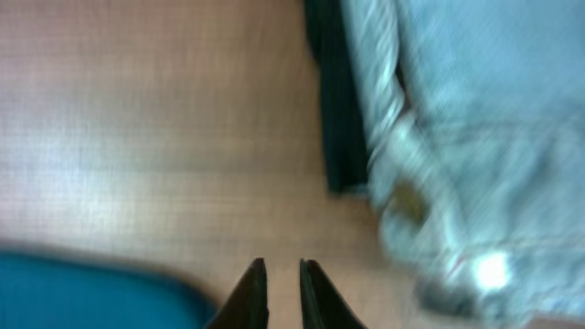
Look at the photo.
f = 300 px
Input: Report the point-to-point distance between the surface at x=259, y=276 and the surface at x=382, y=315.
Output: 11.0 centimeters
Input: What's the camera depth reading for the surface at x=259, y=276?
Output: 7.8 centimeters
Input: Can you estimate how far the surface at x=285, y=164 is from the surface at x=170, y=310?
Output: 9.8 centimeters
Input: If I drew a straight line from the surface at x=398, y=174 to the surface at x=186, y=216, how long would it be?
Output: 11.6 centimeters
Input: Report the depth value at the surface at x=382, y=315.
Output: 15.6 centimeters
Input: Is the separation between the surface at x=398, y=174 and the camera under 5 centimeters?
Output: no
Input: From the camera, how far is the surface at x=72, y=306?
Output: 15.6 centimeters
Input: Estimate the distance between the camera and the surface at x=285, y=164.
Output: 16.2 centimeters
